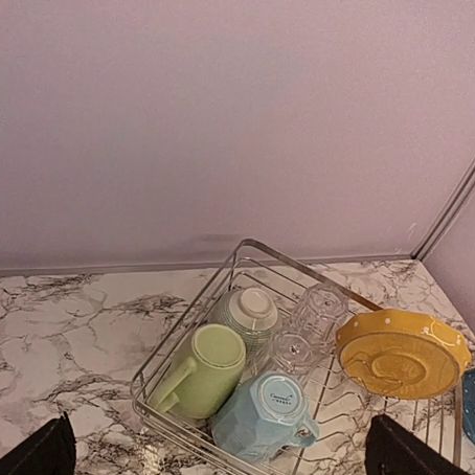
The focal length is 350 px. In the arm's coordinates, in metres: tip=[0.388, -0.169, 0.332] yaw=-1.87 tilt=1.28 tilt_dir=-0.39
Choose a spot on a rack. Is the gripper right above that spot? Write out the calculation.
Rack: pixel (324, 471)
Going straight down, the gripper lands: below the image
Gap right in the image ≈ 0.233 m
Gap up in the image ≈ 0.070 m
Image right, in the arm's axes = (cos(yaw), sin(yaw)) = (cos(-1.87), sin(-1.87)) = (-0.295, -0.956)
Image up, in the arm's axes = (-sin(yaw), cos(yaw)) = (0.956, -0.295)
Move = gap right · image right + gap up · image up = 0.233 · (-0.295, -0.956) + 0.070 · (0.956, -0.295) = (-0.002, -0.243) m
Goal = tip + move = (0.388, -0.169) + (-0.002, -0.243) = (0.386, -0.412) m
Length of the move = √((-0.002)² + (-0.243)²) = 0.243 m
Lined up (within 0.02 m)? 0.243 ≥ 0.02, so no
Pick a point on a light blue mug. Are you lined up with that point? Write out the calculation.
Light blue mug: pixel (264, 419)
Going straight down, the gripper lands: below the image
Gap right in the image ≈ 0.097 m
Gap up in the image ≈ 0.092 m
Image right, in the arm's axes = (cos(yaw), sin(yaw)) = (cos(-1.87), sin(-1.87)) = (-0.295, -0.956)
Image up, in the arm's axes = (-sin(yaw), cos(yaw)) = (0.956, -0.295)
Move = gap right · image right + gap up · image up = 0.097 · (-0.295, -0.956) + 0.092 · (0.956, -0.295) = (0.059, -0.120) m
Goal = tip + move = (0.388, -0.169) + (0.059, -0.120) = (0.447, -0.289) m
Length of the move = √(0.059² + (-0.120)²) = 0.134 m
Lined up (within 0.02 m)? 0.134 ≥ 0.02, so no
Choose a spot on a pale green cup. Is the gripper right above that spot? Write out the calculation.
Pale green cup: pixel (201, 379)
Going straight down, the gripper lands: below the image
Gap right in the image ≈ 0.042 m
Gap up in the image ≈ 0.139 m
Image right, in the arm's axes = (cos(yaw), sin(yaw)) = (cos(-1.87), sin(-1.87)) = (-0.295, -0.956)
Image up, in the arm's axes = (-sin(yaw), cos(yaw)) = (0.956, -0.295)
Move = gap right · image right + gap up · image up = 0.042 · (-0.295, -0.956) + 0.139 · (0.956, -0.295) = (0.120, -0.081) m
Goal = tip + move = (0.388, -0.169) + (0.120, -0.081) = (0.508, -0.250) m
Length of the move = √(0.120² + (-0.081)²) = 0.145 m
Lined up (within 0.02 m)? 0.145 ≥ 0.02, so no
